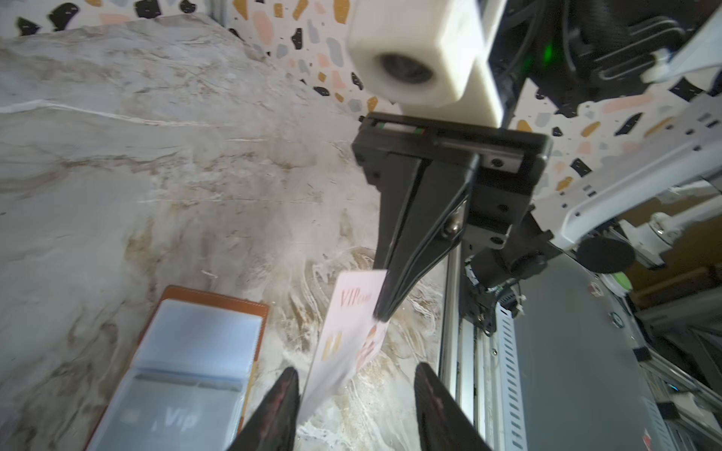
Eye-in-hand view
- How far is the white VIP card at (348, 332) from where the fingertips are?
- 19 mm.
